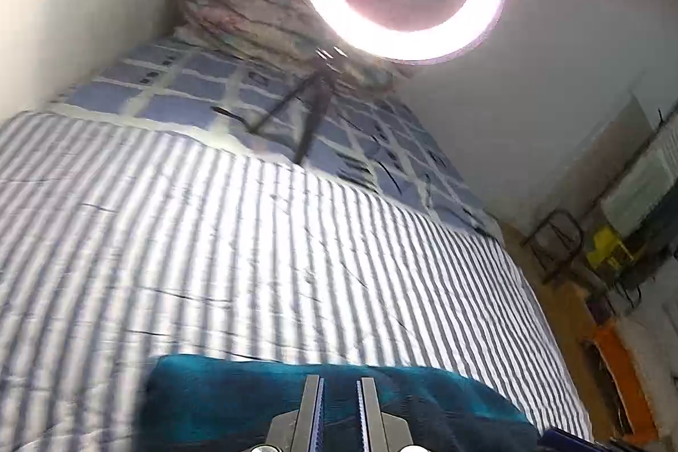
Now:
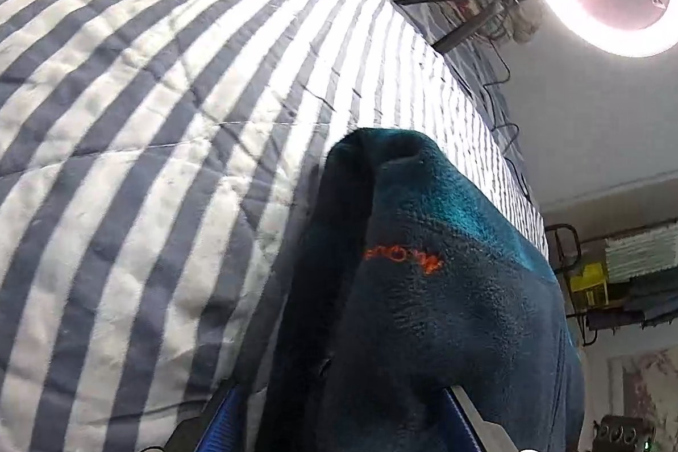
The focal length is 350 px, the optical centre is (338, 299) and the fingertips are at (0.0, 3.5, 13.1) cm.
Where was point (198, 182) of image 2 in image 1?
[69, 447]
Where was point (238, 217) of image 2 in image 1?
out of view
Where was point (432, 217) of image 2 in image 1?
[166, 444]
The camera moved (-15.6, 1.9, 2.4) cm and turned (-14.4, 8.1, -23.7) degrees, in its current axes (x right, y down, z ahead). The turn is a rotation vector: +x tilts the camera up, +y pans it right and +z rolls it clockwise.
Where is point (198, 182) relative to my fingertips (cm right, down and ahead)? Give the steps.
Match in image 1: (69, 447)
Lens distortion: too large to triangulate
Estimated depth: about 11.8 cm
Right of the camera: about -5.2 cm
Down from the camera: about -4.3 cm
Offset = (right, down, depth) - fingertips = (-5.2, -4.3, 11.8) - (0.0, 3.5, 13.1) = (-5.2, -7.8, -1.3) cm
Between the fingers? no
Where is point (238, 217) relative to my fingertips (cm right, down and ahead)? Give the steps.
Match in image 1: out of view, so can't triangulate
Estimated depth: about 13.1 cm
Right of the camera: about -3.9 cm
Down from the camera: about -3.2 cm
Offset = (right, down, depth) - fingertips = (-3.9, -3.2, 13.1) - (0.0, 3.5, 13.1) = (-3.9, -6.7, 0.0) cm
Between the fingers? no
